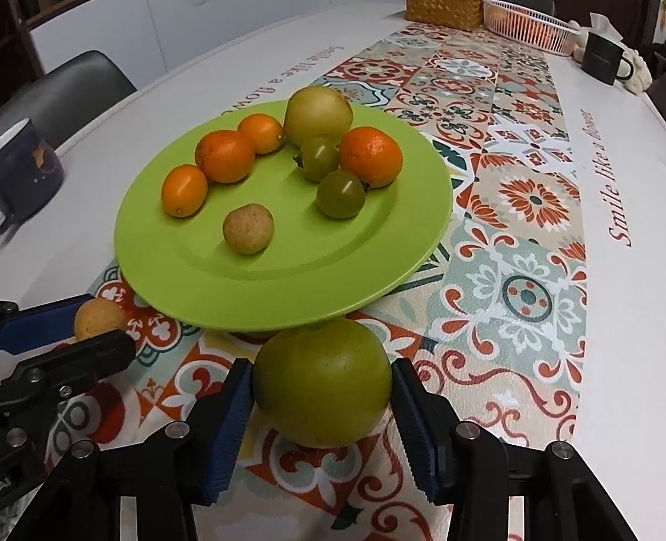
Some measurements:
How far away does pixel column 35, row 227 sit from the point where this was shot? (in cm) 23.2
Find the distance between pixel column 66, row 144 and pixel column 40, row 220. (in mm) 169
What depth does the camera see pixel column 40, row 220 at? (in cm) 23.7
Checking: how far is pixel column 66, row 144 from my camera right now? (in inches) 12.9
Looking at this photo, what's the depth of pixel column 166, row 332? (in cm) 16.3
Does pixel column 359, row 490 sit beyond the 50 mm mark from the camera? yes
